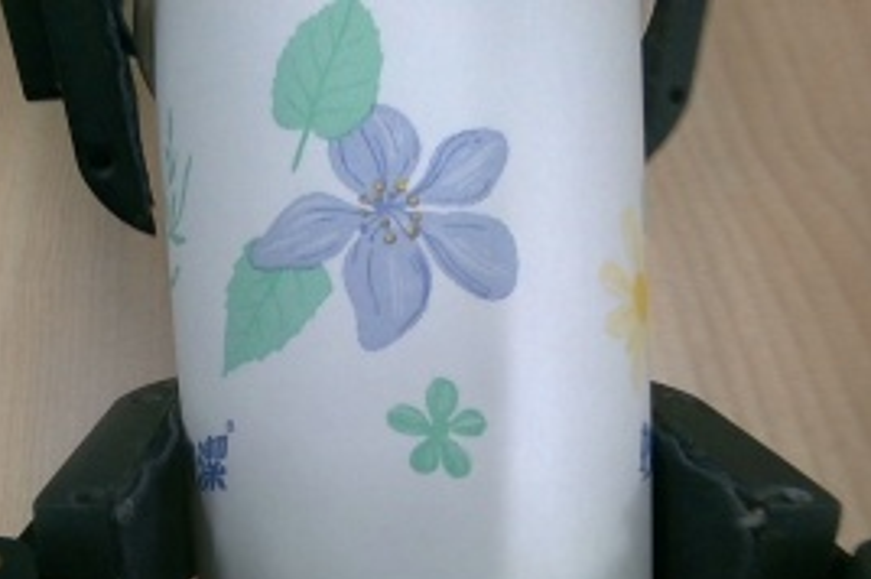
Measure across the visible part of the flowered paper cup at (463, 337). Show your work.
Physical span ≈ 5.2 cm
Endpoints: (176, 344), (644, 333)
Span in pixels = sqrt((644 - 176)^2 + (344 - 333)^2) = 468 px
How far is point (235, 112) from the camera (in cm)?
7.3
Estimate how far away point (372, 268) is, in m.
0.07
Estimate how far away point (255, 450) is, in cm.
7.5
